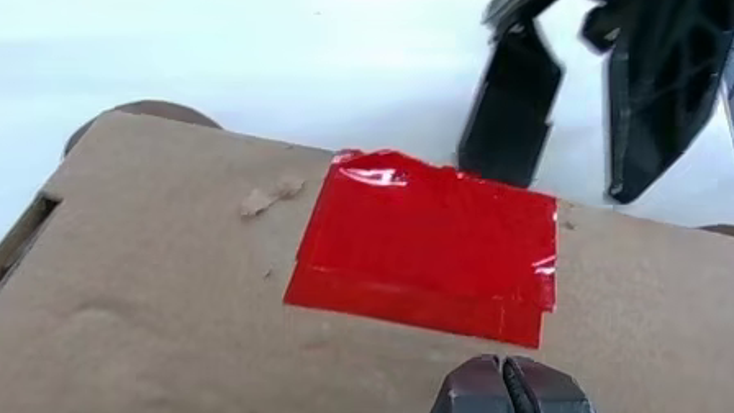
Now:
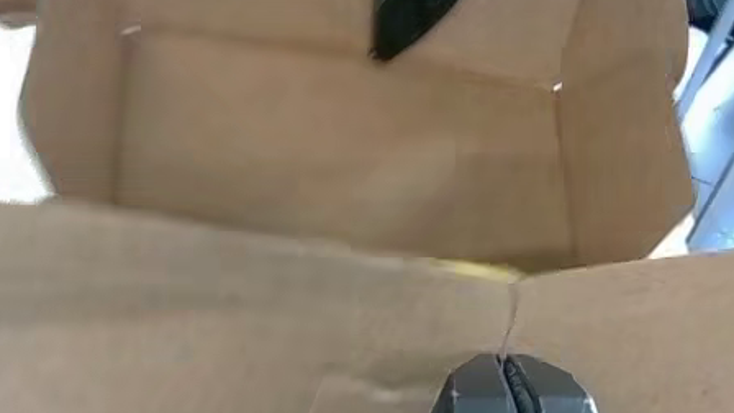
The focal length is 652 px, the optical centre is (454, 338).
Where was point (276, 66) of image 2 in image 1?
out of view
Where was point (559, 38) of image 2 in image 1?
out of view
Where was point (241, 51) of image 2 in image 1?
out of view
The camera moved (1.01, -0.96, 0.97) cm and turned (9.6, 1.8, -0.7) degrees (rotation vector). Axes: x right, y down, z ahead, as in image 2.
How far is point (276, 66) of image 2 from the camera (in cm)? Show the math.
In image 1: out of view, so can't triangulate
Depth by eye ~ 24.5 cm
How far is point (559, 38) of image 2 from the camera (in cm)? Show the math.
In image 1: out of view, so can't triangulate
Depth by eye ~ 26.2 cm
